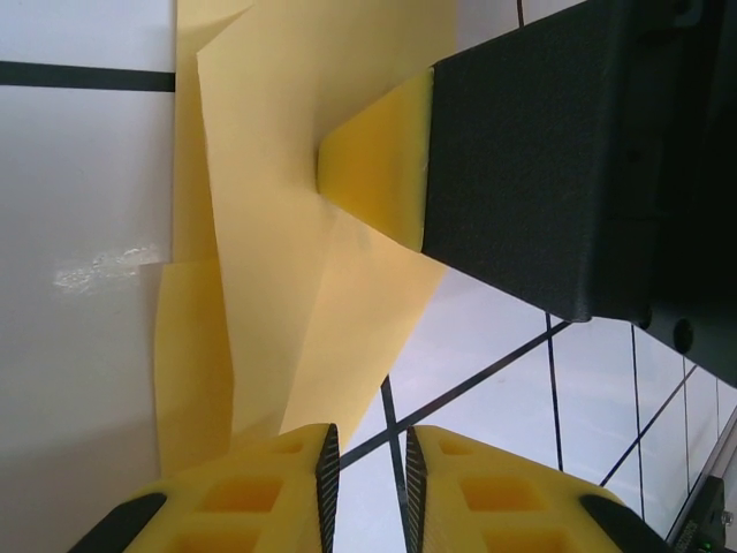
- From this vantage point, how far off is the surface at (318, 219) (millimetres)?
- about 119 millimetres
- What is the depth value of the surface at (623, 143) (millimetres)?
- about 86 millimetres
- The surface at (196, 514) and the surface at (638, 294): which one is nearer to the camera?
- the surface at (196, 514)
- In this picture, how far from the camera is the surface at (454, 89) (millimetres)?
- about 84 millimetres
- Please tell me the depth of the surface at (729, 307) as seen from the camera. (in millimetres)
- about 72 millimetres
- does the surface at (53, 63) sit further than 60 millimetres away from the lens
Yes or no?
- yes
